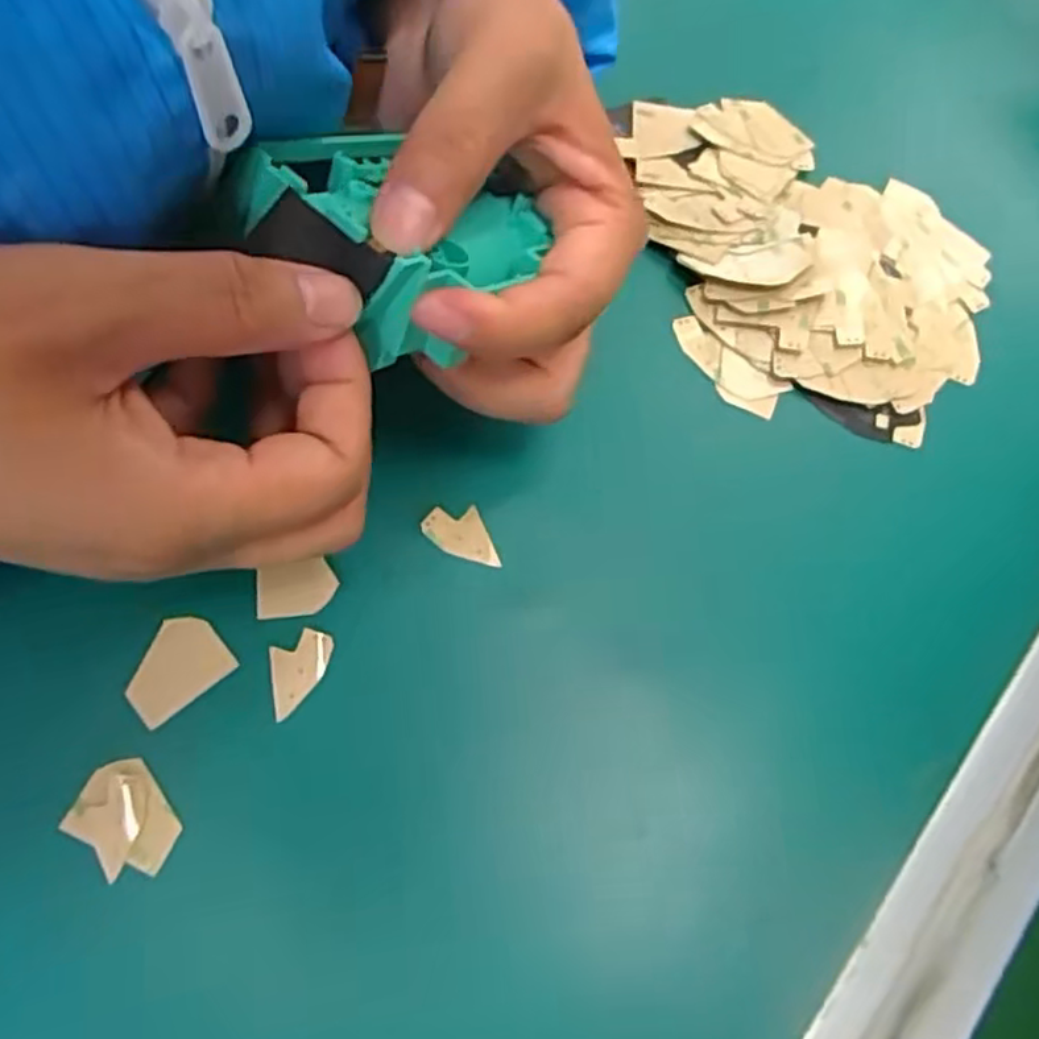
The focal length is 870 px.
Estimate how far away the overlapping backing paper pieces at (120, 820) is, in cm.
23.8
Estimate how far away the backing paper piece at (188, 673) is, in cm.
25.3
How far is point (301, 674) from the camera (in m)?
0.254
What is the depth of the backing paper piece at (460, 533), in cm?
27.5
